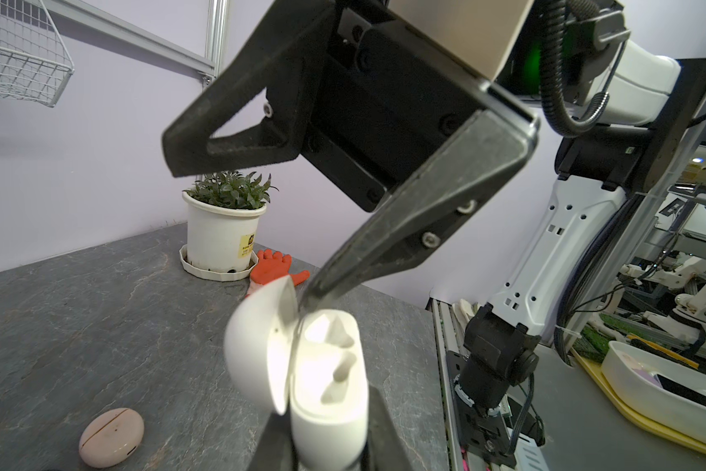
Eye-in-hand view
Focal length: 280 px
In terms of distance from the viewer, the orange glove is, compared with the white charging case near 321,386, farther.
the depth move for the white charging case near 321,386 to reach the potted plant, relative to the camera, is farther
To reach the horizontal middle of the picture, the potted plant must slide right.
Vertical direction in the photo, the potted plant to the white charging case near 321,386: down.
